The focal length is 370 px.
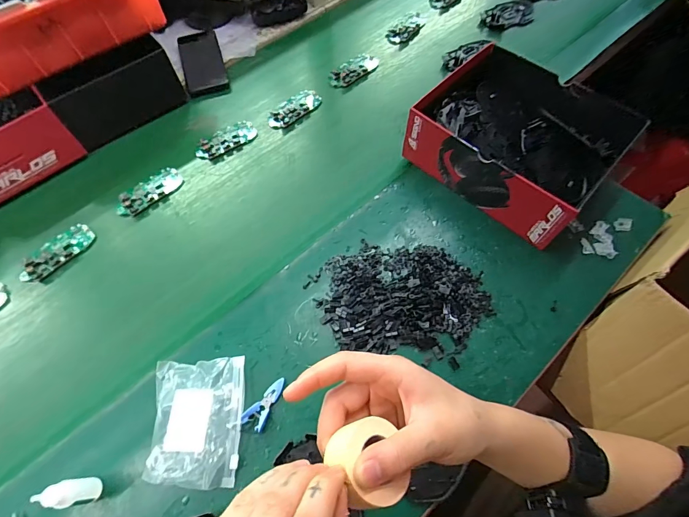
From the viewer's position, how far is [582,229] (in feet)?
1.591

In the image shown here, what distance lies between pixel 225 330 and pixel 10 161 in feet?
1.326

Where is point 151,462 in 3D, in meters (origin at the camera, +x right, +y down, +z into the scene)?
(-0.193, 0.205, 0.371)

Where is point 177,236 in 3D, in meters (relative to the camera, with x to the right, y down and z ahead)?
(-0.230, -0.031, 0.508)

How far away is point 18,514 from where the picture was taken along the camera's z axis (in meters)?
0.357

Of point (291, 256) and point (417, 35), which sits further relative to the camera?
point (417, 35)

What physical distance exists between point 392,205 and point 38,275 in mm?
479

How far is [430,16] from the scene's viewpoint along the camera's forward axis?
2.410ft

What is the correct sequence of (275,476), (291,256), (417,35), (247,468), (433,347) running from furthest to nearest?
(417,35) → (291,256) → (433,347) → (247,468) → (275,476)

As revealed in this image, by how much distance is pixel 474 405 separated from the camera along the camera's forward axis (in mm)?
257

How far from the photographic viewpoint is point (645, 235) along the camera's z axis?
0.495 meters

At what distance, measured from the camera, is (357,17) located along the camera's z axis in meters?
0.733

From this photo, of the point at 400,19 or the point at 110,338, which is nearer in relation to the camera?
the point at 110,338

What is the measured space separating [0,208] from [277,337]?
47.0 cm

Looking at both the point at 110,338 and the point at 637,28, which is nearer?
the point at 110,338

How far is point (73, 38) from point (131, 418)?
51.6 cm

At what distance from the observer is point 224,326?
44.6 cm

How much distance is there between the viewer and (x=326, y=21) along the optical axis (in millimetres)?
733

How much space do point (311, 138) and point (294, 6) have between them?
325 mm

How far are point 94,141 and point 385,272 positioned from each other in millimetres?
492

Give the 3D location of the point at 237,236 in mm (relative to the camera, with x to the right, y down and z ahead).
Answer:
(-147, -31, 507)

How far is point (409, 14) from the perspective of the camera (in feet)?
2.405

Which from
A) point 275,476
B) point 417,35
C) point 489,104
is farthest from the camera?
point 417,35
